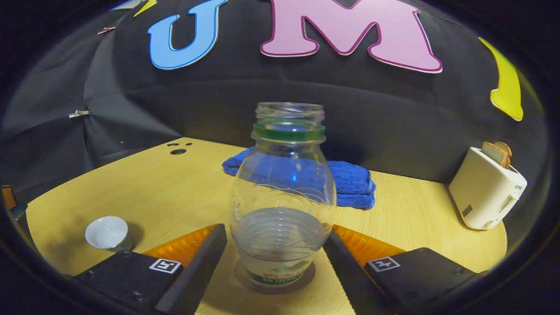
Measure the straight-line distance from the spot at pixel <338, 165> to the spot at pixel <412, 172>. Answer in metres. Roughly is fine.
0.25

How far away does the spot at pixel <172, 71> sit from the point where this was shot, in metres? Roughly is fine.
0.42

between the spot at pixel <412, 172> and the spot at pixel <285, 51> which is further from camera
spot at pixel <412, 172>

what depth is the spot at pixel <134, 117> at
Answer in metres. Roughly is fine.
0.50

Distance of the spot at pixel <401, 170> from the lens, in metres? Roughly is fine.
0.41

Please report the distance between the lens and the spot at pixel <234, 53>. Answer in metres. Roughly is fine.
0.36

